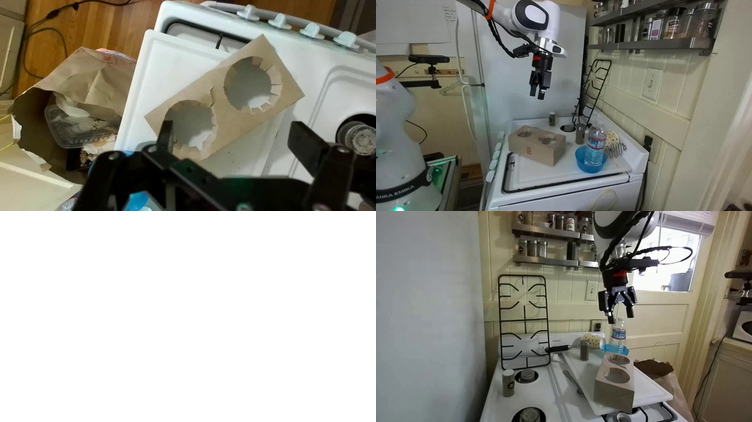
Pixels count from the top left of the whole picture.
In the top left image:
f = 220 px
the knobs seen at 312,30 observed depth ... 0.440 m
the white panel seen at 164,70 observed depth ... 0.405 m
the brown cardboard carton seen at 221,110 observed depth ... 0.320 m
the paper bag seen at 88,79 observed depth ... 0.613 m
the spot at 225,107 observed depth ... 0.319 m
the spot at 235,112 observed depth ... 0.318 m
